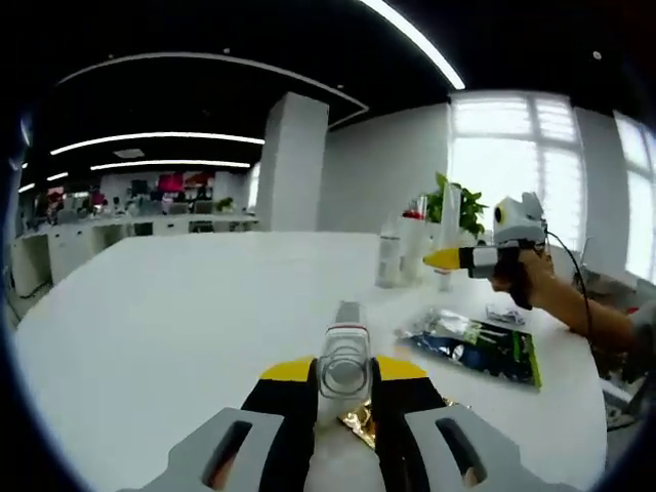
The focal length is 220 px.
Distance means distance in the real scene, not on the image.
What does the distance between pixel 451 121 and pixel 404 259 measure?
2.596 metres

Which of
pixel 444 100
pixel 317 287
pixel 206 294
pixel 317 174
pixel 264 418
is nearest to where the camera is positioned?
pixel 264 418

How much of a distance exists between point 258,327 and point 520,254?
314 millimetres

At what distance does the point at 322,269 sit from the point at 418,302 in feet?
0.683

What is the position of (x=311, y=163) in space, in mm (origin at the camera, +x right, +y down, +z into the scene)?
(-373, -1288, 2784)

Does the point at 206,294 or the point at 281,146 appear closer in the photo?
the point at 206,294

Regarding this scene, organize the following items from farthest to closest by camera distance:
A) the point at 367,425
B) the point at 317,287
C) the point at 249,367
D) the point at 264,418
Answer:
the point at 317,287, the point at 249,367, the point at 367,425, the point at 264,418

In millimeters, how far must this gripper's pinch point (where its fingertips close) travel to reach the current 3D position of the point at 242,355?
86

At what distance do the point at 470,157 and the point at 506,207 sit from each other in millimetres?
2344

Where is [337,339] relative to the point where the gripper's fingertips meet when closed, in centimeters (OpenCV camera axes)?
(0.2, -0.3, -0.6)

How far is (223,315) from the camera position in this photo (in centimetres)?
20.9

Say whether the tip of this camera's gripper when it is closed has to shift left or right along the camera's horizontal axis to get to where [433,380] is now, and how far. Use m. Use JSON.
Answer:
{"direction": "right", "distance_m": 0.076}

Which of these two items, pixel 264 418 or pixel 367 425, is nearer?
pixel 264 418

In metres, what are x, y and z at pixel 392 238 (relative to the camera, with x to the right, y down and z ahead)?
(0.089, -0.031, 0.350)

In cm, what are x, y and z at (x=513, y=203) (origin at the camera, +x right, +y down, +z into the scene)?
(23.4, -7.2, 21.5)

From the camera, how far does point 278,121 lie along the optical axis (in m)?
2.475

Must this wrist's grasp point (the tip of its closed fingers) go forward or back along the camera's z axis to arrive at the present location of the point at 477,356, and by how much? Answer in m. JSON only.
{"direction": "forward", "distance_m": 0.032}

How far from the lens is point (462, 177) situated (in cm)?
202.1

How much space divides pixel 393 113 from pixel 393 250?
304.3cm

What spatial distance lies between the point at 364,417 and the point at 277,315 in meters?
0.155

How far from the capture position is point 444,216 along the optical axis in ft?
1.117

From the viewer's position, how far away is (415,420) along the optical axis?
0.168 feet

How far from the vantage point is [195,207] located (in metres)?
3.415

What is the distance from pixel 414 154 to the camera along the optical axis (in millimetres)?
2395

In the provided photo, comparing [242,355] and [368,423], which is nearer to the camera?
[368,423]

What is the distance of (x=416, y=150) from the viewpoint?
236.5 cm

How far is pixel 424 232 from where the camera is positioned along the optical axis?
39.7 cm
